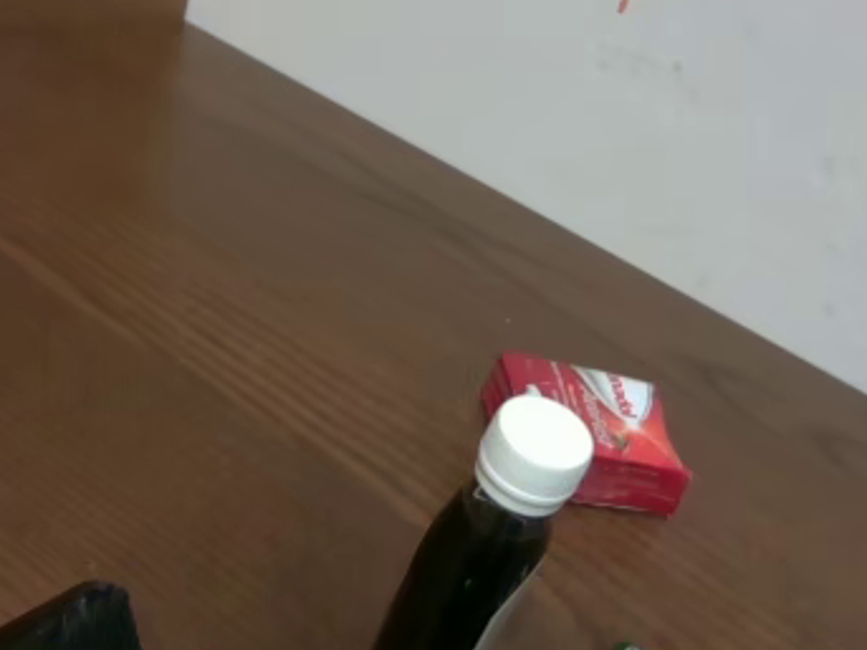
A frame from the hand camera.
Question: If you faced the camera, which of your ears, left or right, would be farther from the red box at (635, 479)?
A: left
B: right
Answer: B

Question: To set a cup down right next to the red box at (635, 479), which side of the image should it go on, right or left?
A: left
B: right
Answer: B

